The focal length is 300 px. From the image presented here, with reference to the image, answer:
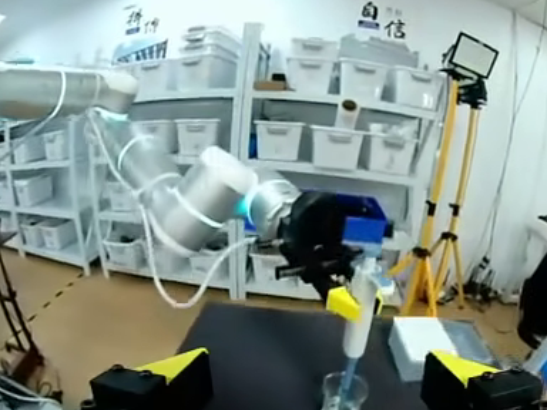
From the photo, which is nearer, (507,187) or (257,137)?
(257,137)

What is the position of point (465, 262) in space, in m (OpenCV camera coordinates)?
(1.649, 0.461, 2.188)

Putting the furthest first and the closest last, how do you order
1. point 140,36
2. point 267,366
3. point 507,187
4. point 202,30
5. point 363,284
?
point 140,36, point 507,187, point 202,30, point 267,366, point 363,284

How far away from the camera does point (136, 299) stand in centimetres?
195.5

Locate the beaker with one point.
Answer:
[342,400]

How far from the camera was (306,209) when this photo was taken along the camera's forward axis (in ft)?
1.17

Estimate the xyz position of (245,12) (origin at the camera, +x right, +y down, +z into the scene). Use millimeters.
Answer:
(-277, -1539, 2033)

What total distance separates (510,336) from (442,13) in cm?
258.8

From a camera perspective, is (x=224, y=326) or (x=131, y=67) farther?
(x=131, y=67)

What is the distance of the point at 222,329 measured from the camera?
60.7 centimetres

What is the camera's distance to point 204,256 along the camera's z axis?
201.5 cm

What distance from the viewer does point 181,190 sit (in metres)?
0.45

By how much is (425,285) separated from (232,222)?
1.49m

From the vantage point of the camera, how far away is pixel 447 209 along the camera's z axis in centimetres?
210.5

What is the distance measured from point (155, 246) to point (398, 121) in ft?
6.19

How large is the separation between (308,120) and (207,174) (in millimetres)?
1764

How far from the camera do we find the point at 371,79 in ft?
5.16

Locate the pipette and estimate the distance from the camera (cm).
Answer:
(359, 322), 29.6 cm

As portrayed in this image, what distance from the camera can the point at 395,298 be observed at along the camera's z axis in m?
1.91
